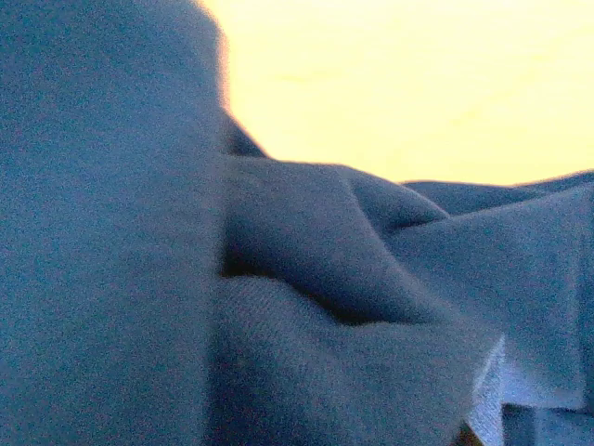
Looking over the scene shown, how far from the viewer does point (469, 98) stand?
260 millimetres

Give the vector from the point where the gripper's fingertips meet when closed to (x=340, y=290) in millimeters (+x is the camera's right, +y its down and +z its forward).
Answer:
(10, -16, 0)

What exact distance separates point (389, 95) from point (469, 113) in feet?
0.21

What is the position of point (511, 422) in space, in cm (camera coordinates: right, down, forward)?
(9.6, 8.9, 16.1)

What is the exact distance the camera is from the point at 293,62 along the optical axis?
0.34m

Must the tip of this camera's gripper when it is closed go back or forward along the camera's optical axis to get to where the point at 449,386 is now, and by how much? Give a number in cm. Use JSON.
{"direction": "back", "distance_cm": 2.9}

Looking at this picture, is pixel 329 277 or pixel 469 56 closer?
pixel 329 277

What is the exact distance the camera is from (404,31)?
0.30m

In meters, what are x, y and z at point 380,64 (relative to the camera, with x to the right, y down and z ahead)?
(0.070, -0.131, 0.301)

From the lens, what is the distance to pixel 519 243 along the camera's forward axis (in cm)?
15.5

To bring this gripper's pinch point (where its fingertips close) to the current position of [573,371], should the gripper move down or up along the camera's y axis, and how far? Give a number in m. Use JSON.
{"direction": "down", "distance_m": 0.027}

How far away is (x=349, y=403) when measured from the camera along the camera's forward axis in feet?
0.20

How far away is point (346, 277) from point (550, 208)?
5.15 inches

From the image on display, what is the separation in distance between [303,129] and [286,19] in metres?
0.14

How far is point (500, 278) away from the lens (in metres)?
0.15

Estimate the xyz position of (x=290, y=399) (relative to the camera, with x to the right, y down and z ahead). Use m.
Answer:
(-0.001, 0.029, 0.061)

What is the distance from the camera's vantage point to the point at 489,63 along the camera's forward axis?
26.1 cm

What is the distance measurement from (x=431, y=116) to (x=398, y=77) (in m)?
0.05

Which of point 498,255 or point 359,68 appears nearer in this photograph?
point 498,255

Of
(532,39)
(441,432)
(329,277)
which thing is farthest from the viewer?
(532,39)

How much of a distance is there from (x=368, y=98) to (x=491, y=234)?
17.9 centimetres

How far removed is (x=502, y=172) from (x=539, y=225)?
84 millimetres

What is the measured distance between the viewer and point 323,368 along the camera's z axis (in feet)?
0.22

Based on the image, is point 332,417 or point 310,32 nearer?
point 332,417

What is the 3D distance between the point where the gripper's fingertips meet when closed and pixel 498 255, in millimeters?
104

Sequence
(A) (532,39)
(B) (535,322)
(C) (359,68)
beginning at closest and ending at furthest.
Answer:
(B) (535,322), (A) (532,39), (C) (359,68)

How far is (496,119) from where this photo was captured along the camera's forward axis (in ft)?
0.81
